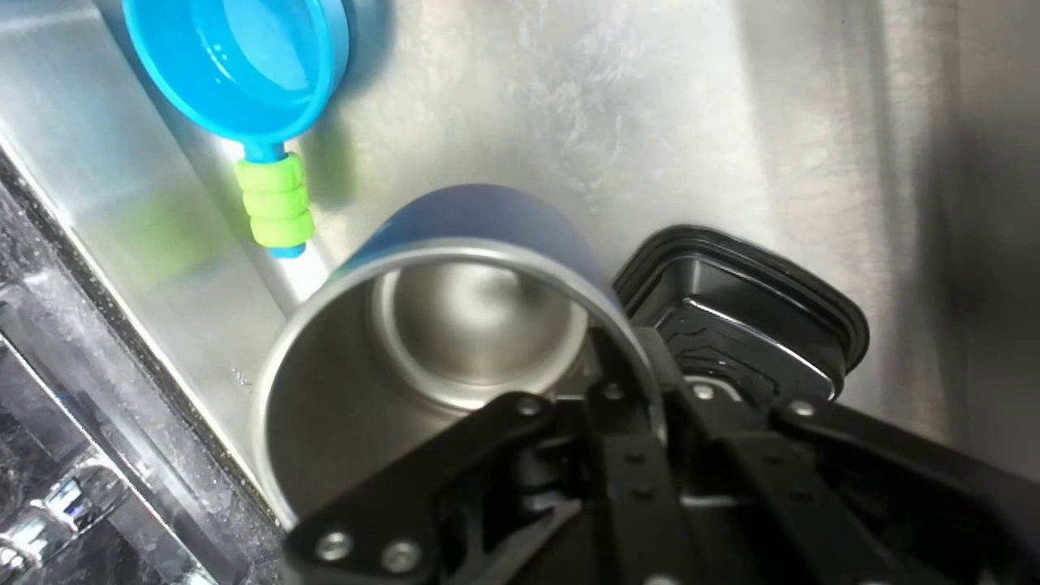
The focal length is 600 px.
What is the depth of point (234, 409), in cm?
39.4
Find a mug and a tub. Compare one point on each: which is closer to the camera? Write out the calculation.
Mug: pixel (475, 325), depth ≈ 22.0 cm
Tub: pixel (764, 317), depth ≈ 33.7 cm
Comparison: 22.0 < 33.7
Closer: mug
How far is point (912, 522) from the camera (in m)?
0.103
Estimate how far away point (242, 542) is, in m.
0.378
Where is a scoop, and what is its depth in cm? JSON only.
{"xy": [244, 74], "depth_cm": 37.2}
